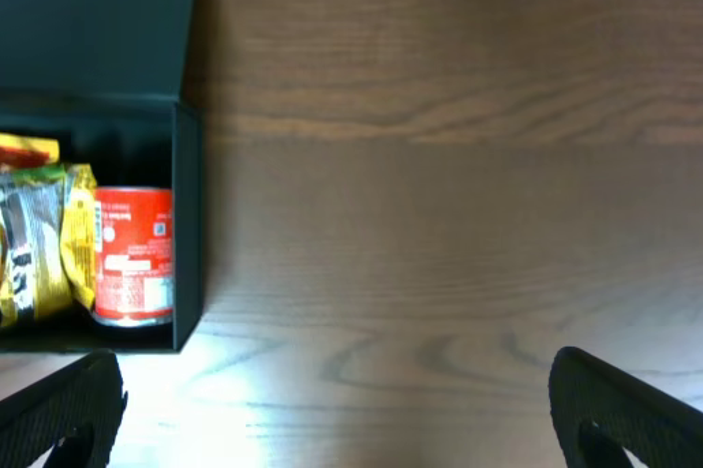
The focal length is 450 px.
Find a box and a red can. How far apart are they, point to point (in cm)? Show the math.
Box: pixel (37, 56), depth ≈ 29.6 cm
Red can: pixel (134, 209), depth ≈ 32.0 cm
Gap across the image ≈ 11.7 cm
Depth gap = 32.0 - 29.6 = 2.4 cm
Distance = √(gap across the image² + depth gap²) = √(11.7² + 2.4²) = 11.9 cm
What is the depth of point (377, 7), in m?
0.386
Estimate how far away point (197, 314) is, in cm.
38.0
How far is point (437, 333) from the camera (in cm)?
41.8
